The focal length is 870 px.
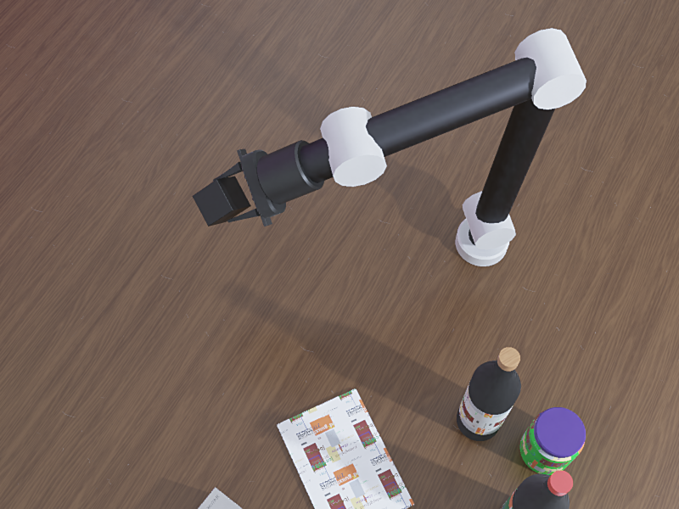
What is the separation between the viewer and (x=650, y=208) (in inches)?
67.04

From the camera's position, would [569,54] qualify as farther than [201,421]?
No

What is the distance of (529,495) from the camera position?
1233 millimetres

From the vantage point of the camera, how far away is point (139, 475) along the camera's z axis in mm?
1455

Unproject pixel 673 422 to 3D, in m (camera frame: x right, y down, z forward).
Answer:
(0.576, 0.291, 1.503)

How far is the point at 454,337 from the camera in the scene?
1.574m

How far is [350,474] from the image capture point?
1.449 meters

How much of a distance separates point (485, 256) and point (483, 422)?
13.59 inches

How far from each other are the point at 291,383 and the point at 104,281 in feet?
1.329

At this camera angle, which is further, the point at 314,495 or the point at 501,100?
the point at 314,495

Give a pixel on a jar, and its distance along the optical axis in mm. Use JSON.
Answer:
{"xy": [552, 440], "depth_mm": 1369}

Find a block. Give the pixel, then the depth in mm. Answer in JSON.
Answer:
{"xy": [221, 200], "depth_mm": 1289}

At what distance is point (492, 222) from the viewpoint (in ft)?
5.030

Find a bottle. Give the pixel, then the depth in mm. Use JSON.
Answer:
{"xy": [541, 492], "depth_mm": 1201}

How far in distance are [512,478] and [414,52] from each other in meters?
0.924

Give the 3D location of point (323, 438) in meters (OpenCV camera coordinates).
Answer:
(-0.027, 0.312, 1.477)

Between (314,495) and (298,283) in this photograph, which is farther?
(298,283)

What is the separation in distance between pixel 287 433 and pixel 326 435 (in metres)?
0.067

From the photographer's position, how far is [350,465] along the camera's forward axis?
4.777 feet

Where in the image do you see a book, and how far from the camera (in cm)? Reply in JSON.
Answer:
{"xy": [344, 457], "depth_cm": 146.2}

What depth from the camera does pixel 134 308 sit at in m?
1.596
